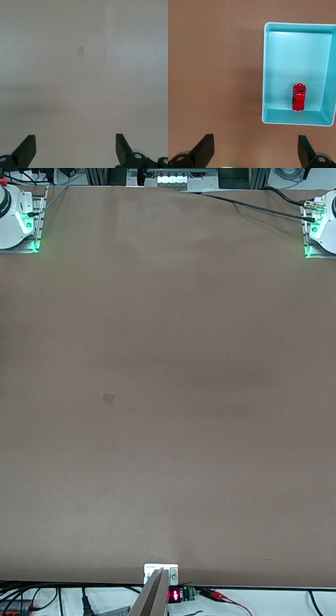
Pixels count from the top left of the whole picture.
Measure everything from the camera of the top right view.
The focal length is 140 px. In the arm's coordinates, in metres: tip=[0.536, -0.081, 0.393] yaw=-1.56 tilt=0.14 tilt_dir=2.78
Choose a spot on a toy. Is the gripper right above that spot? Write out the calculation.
Toy: pixel (298, 96)
Going straight down, the gripper lands at: (268, 77)
Error right in the image ~ 0.111 m
Error up in the image ~ -0.064 m
Image right, in the arm's axes = (cos(yaw), sin(yaw)) = (cos(-1.56), sin(-1.56)) = (0.011, -1.000)
Image up, in the arm's axes = (-sin(yaw), cos(yaw)) = (1.000, 0.011)
Move = error right * image right + error up * image up = 0.111 * (0.011, -1.000) + (-0.064) * (1.000, 0.011) = (-0.063, -0.112) m
New position = tip + move = (0.536, -0.081) + (-0.063, -0.112) = (0.473, -0.193) m
Distance to move = sqrt((-0.063)**2 + (-0.112)**2) = 0.129 m
Lined up (within 0.02 m)? 0.129 >= 0.02, so no
